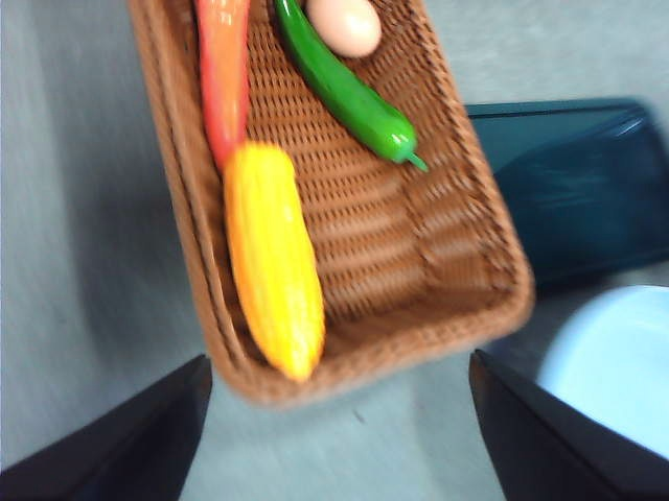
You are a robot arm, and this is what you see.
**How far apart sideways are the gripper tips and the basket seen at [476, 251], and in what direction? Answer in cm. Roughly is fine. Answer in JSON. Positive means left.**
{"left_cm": -9}

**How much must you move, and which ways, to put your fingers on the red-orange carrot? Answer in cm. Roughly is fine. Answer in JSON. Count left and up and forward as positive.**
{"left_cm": 7, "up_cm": 7, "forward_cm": 21}

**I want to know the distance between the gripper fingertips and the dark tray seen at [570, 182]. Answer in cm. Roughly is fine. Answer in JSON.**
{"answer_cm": 36}

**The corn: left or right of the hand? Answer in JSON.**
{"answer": "left"}

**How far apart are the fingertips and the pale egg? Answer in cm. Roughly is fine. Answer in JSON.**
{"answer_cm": 29}

